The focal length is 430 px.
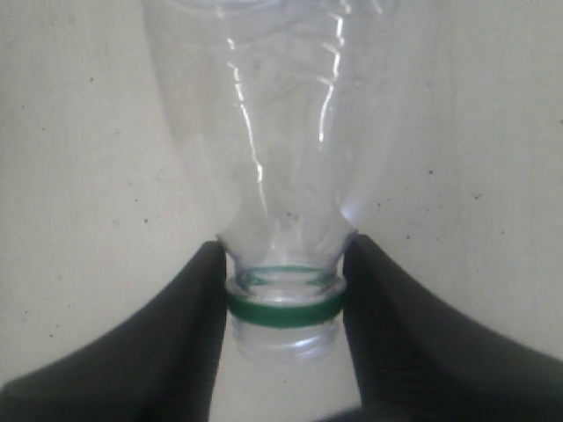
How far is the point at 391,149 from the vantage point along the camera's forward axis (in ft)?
0.419

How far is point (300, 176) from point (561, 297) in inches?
3.11

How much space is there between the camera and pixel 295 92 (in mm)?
133

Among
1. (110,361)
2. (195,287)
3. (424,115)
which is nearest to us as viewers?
(110,361)

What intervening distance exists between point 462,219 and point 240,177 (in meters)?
0.069

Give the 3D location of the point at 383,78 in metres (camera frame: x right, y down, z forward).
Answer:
(0.029, -0.032, 0.124)

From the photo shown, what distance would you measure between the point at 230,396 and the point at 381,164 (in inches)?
4.01

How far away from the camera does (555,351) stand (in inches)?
4.73

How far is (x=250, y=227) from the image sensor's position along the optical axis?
14.0cm

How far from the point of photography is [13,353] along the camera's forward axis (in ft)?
0.663

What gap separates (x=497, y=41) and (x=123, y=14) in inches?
4.81

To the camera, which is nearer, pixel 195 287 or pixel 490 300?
pixel 195 287

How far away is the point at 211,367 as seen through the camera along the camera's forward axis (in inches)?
4.02

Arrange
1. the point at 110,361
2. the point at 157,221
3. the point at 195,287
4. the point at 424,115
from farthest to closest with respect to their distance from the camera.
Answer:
the point at 157,221 → the point at 424,115 → the point at 195,287 → the point at 110,361

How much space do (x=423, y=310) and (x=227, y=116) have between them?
0.287ft

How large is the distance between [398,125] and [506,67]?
31mm

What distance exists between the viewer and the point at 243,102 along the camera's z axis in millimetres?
138

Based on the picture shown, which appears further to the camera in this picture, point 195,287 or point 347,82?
point 347,82

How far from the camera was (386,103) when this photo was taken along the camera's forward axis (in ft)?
0.410

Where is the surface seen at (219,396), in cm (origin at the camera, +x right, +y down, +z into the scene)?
(-2.3, 7.7, 16.3)

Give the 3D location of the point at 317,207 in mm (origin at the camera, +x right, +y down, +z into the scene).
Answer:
(12, 5, 135)

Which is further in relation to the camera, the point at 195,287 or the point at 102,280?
the point at 102,280

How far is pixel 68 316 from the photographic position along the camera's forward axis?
0.184 m
